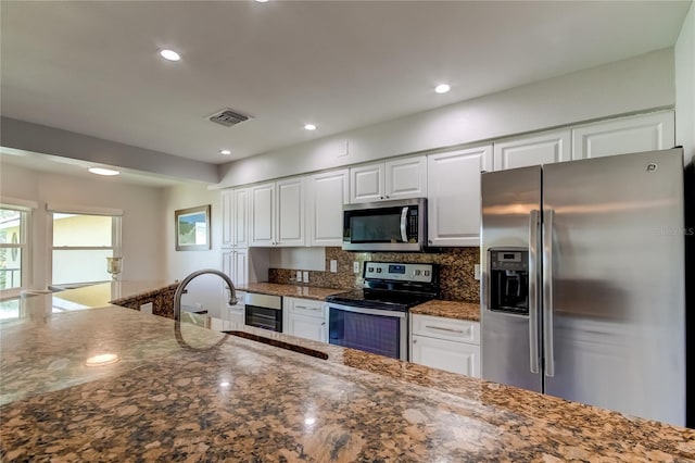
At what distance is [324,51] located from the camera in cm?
189

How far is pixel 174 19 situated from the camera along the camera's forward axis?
1.62 metres

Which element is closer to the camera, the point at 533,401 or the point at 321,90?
the point at 533,401

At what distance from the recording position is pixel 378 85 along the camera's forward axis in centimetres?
228

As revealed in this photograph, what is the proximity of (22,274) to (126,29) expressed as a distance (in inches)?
170

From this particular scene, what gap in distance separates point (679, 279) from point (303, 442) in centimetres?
175

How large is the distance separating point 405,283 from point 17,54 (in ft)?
10.0

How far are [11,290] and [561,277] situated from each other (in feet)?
19.0

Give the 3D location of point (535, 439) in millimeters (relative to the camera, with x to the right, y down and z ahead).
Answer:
(300, 331, 529)

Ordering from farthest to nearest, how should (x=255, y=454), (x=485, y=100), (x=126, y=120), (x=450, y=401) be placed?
(x=126, y=120) → (x=485, y=100) → (x=450, y=401) → (x=255, y=454)

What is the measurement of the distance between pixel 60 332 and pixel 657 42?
3.10 metres

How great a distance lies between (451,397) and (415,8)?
1.63 m

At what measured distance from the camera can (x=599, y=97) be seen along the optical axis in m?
2.01

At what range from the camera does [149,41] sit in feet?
5.87

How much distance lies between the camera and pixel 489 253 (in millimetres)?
1922

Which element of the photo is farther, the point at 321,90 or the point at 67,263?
the point at 67,263

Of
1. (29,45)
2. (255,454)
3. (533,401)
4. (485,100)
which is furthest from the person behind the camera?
(485,100)

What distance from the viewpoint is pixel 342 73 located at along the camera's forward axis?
2.12 metres

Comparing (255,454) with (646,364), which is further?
(646,364)

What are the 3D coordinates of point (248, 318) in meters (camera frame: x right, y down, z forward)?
(-1.11, 0.98, 3.71)

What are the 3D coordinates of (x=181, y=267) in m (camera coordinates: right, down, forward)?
(-2.74, 0.60, 5.49)

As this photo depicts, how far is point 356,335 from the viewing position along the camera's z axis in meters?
2.70

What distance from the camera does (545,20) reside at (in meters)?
1.62
